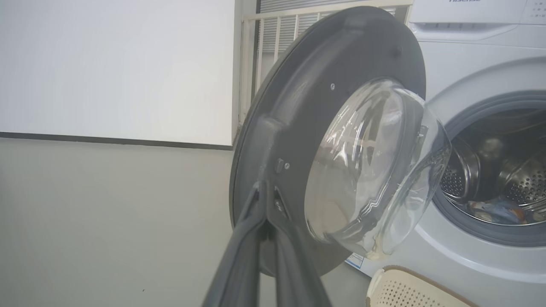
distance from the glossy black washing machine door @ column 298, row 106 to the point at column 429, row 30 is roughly forty-four centimetres
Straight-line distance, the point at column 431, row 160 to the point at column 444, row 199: twenty-nine centimetres.
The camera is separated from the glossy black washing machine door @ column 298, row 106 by twenty centimetres.
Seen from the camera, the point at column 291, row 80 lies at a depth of twenty-one centimetres.
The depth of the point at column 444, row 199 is forty-nine centimetres.
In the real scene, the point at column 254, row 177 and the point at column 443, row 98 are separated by forty-seven centimetres, point to point.
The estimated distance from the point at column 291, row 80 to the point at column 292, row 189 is twelve centimetres.
